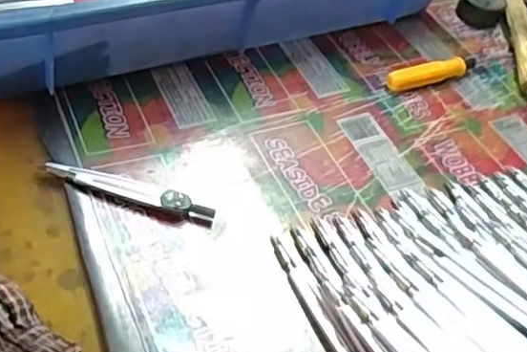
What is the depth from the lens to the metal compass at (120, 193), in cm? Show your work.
Edge pixels: (43, 166), (215, 214)
Actual size across the view ≈ 11.1 cm
Apparent size = √((215 − 43)² + (214 − 166)²) = 179 px
Focal length ≈ 610 px
Depth = focal length × actual size / apparent size = 610 × 11.1 / 179 = 37.8 cm
